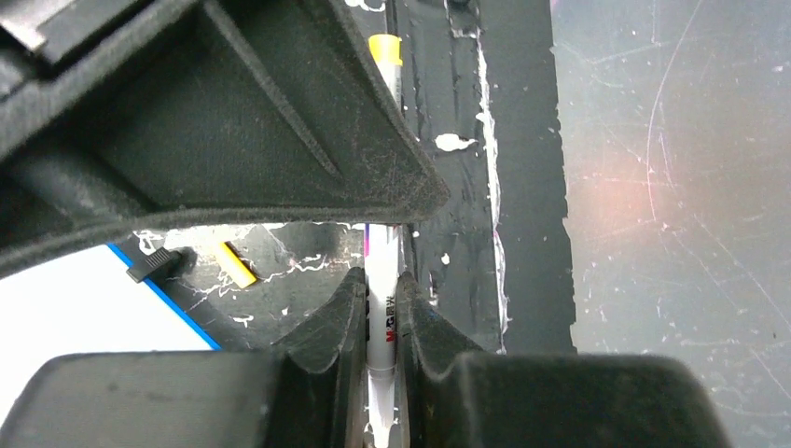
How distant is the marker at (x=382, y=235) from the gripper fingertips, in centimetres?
3.5 cm
